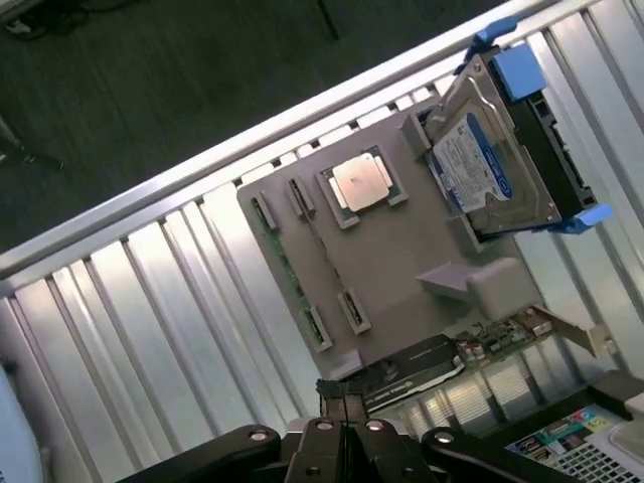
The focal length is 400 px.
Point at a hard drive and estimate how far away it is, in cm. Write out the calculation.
Location: (501, 166)
Opposite edges: (463, 68), (531, 227)
Apparent size = √((531 − 463)² + (227 − 68)²) = 173 px
Real size ≈ 10.2 cm
Depth = focal length × real size ÷ apparent size = 400 × 10.2 ÷ 173 = 23.6 cm
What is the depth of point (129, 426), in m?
0.361
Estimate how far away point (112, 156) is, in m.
1.228
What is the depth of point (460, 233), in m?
0.336
